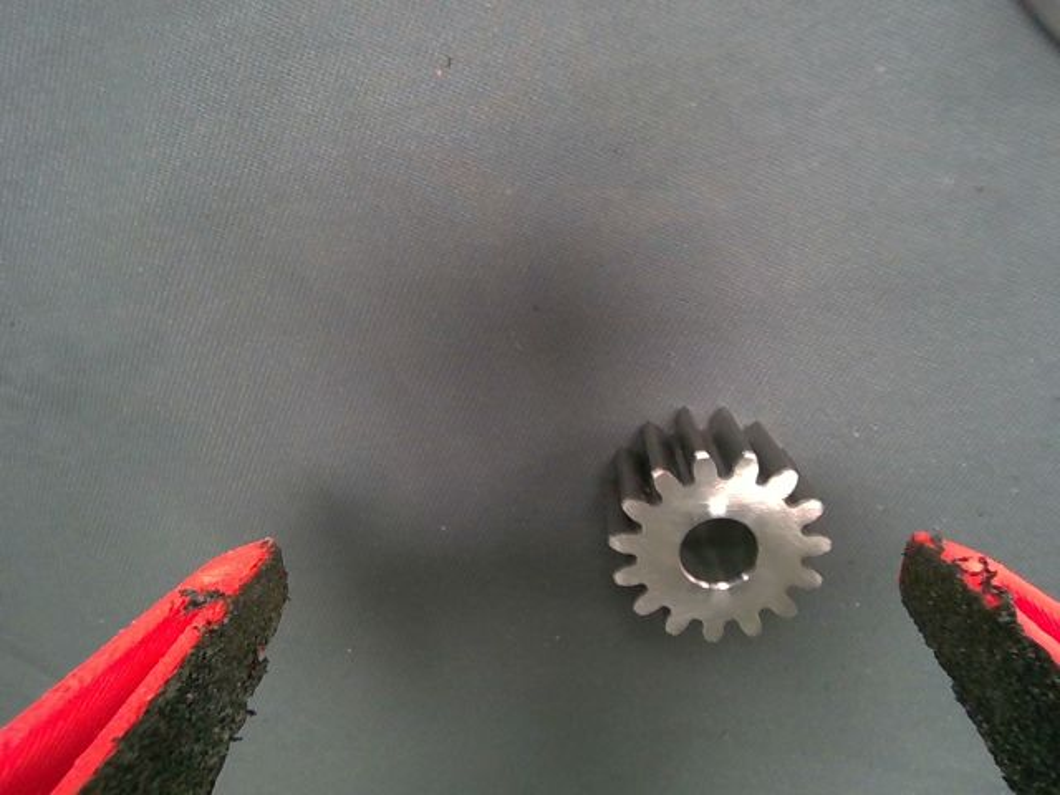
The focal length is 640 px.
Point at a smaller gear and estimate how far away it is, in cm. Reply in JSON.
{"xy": [716, 505], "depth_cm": 10.7}
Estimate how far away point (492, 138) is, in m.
0.110
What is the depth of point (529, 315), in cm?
12.1
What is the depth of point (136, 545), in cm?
14.3
